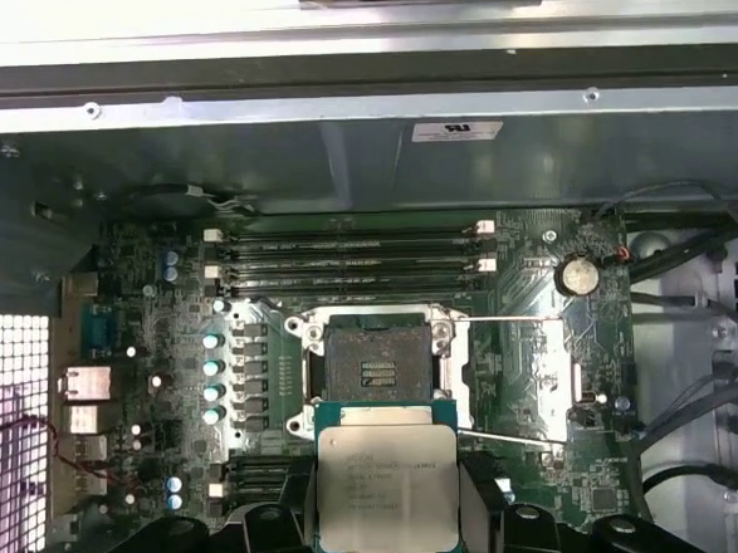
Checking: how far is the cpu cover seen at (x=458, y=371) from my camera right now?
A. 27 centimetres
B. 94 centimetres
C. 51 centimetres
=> A
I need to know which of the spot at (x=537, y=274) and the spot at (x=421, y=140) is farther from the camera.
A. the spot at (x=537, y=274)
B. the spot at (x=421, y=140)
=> A
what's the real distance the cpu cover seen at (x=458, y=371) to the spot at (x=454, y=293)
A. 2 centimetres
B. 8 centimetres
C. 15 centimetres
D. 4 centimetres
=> D
